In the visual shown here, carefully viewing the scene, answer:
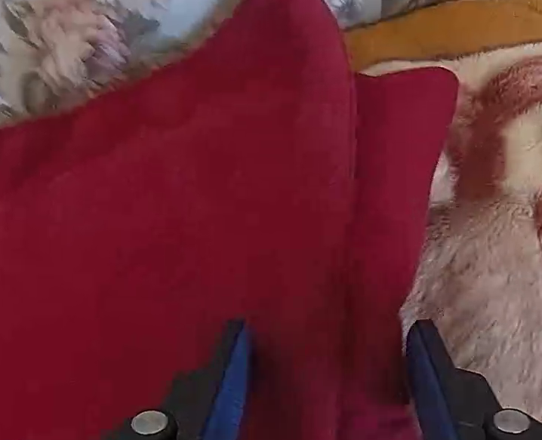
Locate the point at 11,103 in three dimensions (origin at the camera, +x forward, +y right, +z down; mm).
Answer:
(322, -209, -90)

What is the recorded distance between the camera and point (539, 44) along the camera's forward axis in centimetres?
17.7

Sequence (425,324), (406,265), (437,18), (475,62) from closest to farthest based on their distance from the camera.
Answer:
(425,324), (406,265), (475,62), (437,18)

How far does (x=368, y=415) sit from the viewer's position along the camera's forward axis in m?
0.109

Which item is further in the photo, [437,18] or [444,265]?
[437,18]

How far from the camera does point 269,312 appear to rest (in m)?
0.132

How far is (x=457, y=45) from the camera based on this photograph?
0.203 meters

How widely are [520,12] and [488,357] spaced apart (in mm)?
180

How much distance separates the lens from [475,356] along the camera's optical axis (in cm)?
12.5

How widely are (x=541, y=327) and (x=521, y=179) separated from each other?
5.6 cm

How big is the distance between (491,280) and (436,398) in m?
0.066

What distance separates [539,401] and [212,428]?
0.301ft

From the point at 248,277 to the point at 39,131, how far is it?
0.705 ft

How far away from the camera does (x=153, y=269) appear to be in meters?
0.163

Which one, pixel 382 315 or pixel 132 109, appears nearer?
pixel 382 315

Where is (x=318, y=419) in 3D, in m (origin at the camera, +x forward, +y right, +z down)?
(0.109, 0.011, 0.050)

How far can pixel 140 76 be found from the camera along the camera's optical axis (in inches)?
11.59

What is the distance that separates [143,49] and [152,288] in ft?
0.602

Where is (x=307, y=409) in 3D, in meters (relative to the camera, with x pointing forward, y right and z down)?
(0.112, 0.009, 0.048)

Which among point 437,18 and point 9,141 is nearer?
point 437,18

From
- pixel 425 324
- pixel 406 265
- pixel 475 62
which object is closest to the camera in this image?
pixel 425 324

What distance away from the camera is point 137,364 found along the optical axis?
14.9 cm

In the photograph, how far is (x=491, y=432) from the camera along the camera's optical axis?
0.070 meters
